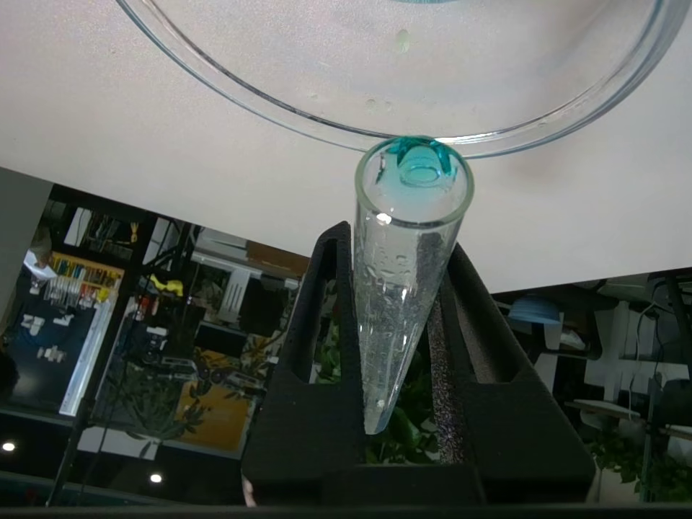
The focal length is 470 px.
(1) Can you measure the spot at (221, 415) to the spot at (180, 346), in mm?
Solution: approx 1301 mm
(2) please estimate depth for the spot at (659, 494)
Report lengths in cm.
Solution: The spot at (659, 494) sits about 276.4 cm away.
